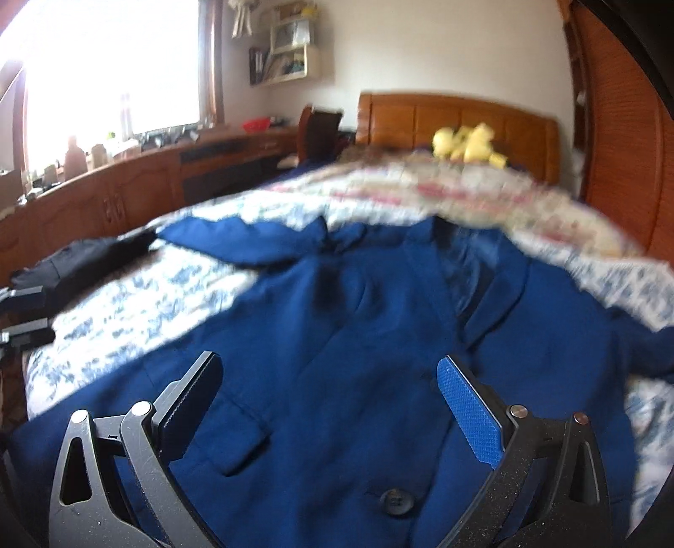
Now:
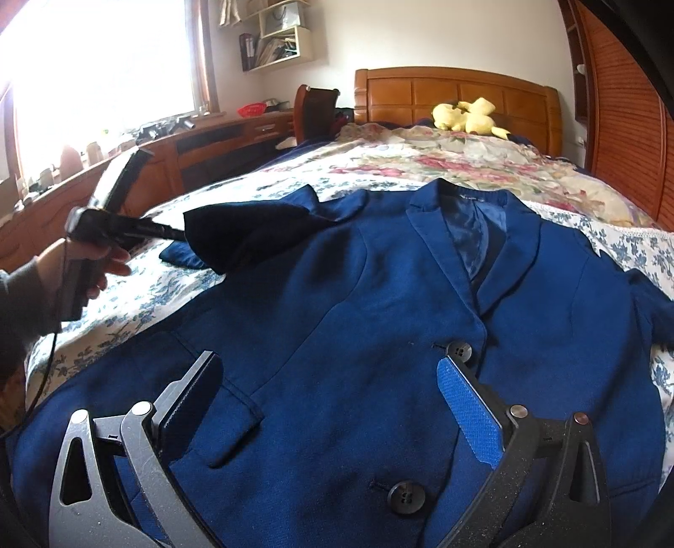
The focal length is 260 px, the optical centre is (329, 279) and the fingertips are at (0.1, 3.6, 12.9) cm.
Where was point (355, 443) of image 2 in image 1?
[352, 457]
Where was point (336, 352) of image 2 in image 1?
[337, 377]
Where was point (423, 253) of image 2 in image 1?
[417, 286]
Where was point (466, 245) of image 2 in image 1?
[457, 280]
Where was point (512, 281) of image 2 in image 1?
[498, 316]
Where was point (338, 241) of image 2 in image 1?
[338, 270]
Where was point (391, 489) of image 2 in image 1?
[382, 495]
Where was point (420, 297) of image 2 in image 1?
[413, 328]
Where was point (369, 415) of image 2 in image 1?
[365, 433]
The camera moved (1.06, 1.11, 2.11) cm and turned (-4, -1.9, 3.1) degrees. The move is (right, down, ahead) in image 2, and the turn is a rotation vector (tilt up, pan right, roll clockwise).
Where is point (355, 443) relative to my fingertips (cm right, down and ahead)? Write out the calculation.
In image 1: (352, 457)
Lens distortion: too large to triangulate
Depth ~ 11.3 cm
Right of the camera ~ 1.3 cm
Down from the camera ~ 8.3 cm
Offset = (right, down, depth) - fingertips = (1.3, 8.3, 11.3) - (0.1, 3.6, 12.9) = (1.2, 4.7, -1.6) cm
Between the fingers? no
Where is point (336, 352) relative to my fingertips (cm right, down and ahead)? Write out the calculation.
In image 1: (337, 377)
Lens distortion: small
Corrected for the turn = (337, 377) rotated by (4, 1.9, -3.1) degrees = (350, 356)
Parallax in x = 350 - 336 = 14 px
Pixels from centre = 350 - 329 = 21 px
Depth = (focal length * move right - pixels from centre * move ahead) / parallax = (260 * 1.06 - 21 * 2.11) / 14 = (275.6 - 44.31) / 14 = 231.29 / 14 = 16.5 cm
Right of the camera = (x - centre x) * depth / focal length = (336 - 329) * 16.5 / 260 = 0.4 cm
Down from the camera = (y - centre y) * depth / focal length = (352 - 279) * 16.5 / 260 = 4.6 cm
Offset = (right, down, depth) - fingertips = (0.4, 4.6, 16.5) - (0.1, 3.6, 12.9) = (0.3, 1.0, 3.6) cm
Between the fingers? no
